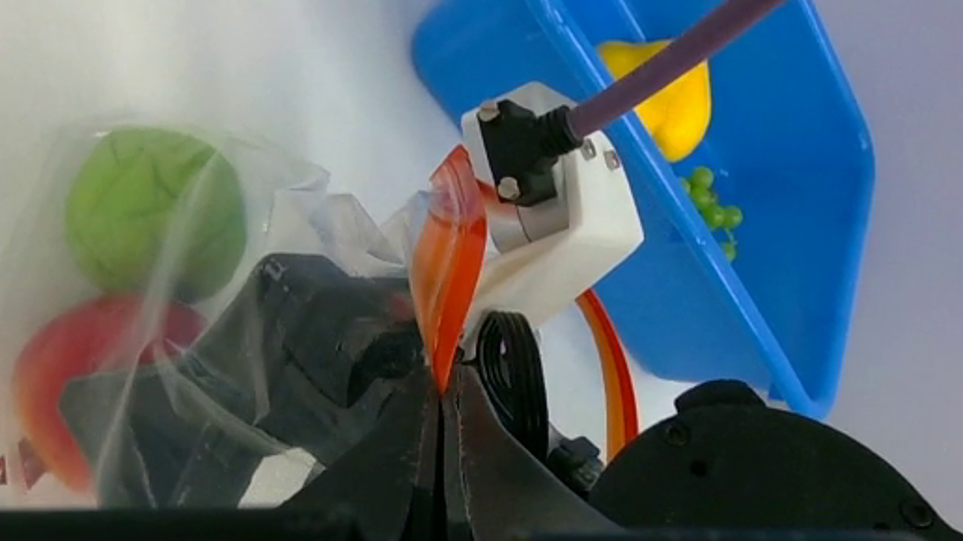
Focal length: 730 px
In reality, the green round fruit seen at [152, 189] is 8 cm wide.
